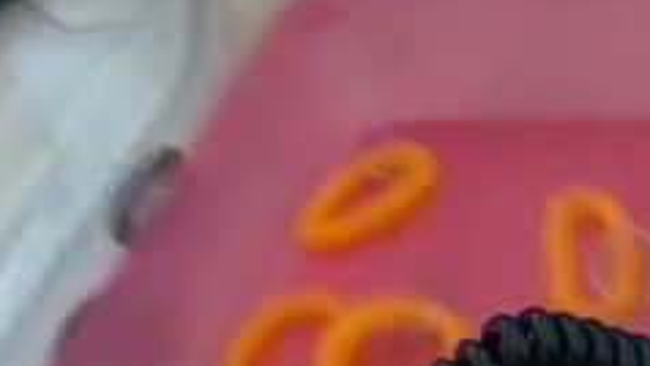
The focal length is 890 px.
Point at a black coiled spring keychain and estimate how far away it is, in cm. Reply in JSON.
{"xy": [544, 350], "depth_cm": 10.3}
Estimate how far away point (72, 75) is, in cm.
52.2
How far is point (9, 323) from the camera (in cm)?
37.9
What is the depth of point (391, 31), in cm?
35.1
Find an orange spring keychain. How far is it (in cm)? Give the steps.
Position in the image: (580, 206)
Edge pixels: (544, 255), (645, 255)
Size in pixels = 645 - 544 = 101 px
Physical size: about 3.4 cm
Distance = focal length * physical size / size in pixels = 890 * 3.4 / 101 = 30.0 cm
